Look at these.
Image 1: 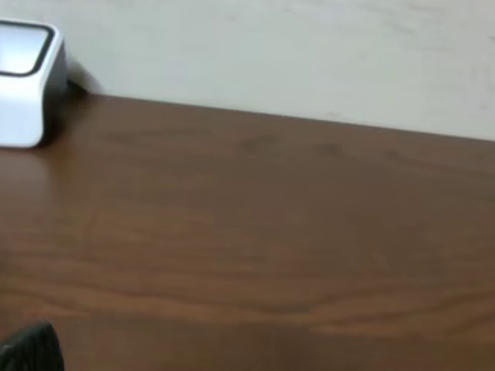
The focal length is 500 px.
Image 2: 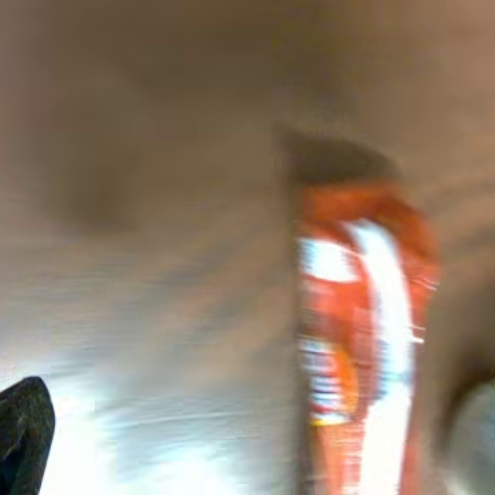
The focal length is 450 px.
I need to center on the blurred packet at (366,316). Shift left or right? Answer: Right.
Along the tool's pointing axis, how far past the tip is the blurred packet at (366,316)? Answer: Around 6.2 centimetres.
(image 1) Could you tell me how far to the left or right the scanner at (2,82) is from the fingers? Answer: 26.6 centimetres left.
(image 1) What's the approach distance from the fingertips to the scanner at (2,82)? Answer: Around 35.2 centimetres.
